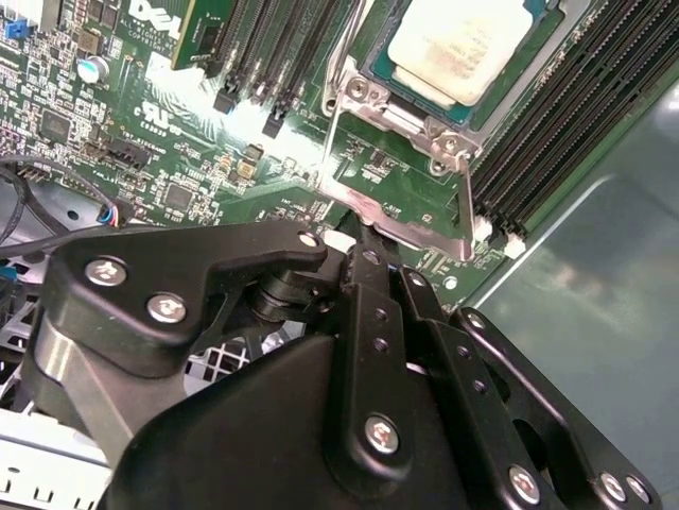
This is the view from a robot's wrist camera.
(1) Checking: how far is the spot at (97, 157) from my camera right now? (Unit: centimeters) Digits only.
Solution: 19.1
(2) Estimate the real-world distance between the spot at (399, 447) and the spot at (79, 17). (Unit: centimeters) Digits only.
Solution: 18.5
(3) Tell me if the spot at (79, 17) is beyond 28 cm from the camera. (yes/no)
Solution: No.
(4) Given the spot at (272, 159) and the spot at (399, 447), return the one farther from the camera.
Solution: spot at (272, 159)
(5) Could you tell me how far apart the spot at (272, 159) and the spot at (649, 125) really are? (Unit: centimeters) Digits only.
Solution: 16.3
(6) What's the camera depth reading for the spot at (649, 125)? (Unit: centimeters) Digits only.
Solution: 17.6
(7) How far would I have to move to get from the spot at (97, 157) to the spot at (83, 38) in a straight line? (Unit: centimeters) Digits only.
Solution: 5.1
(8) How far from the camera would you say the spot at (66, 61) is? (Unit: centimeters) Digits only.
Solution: 16.7
